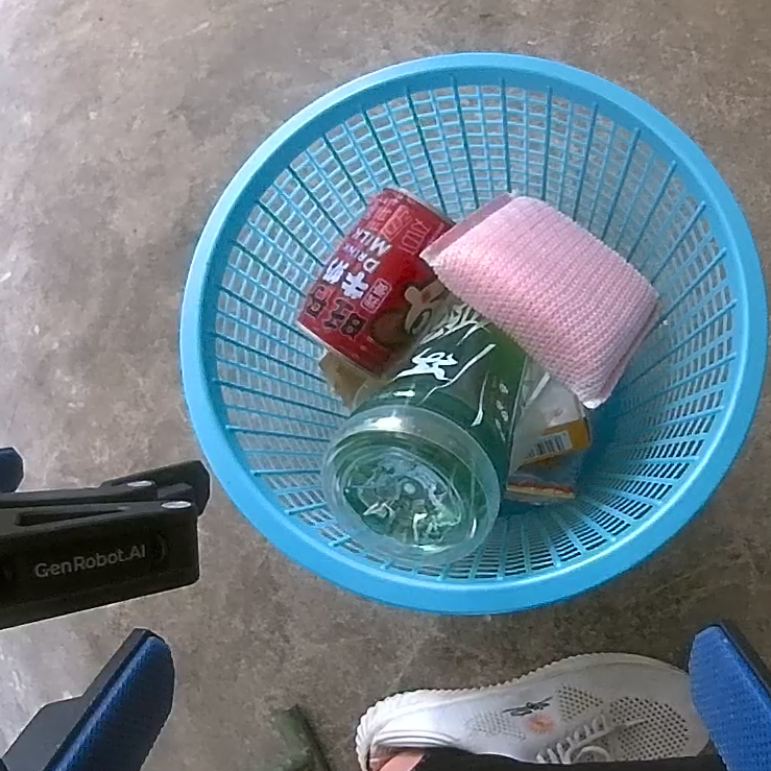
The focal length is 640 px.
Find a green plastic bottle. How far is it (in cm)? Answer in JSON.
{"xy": [419, 462], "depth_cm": 23.2}
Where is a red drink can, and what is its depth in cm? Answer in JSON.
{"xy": [372, 297], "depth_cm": 31.1}
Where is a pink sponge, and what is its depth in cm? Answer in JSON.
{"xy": [517, 260], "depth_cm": 28.9}
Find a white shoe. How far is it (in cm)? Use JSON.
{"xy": [587, 707], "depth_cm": 39.0}
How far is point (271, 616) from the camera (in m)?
0.473
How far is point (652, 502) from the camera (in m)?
0.245
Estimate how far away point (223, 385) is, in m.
0.279
